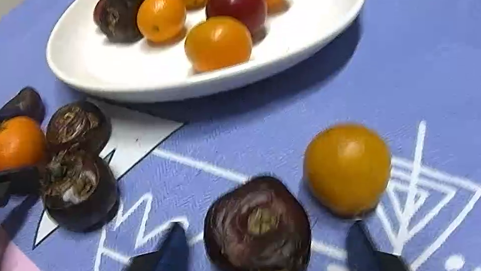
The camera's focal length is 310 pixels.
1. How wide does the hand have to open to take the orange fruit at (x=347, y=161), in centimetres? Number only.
3.5
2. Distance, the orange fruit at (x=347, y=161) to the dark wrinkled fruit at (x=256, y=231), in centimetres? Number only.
4.2
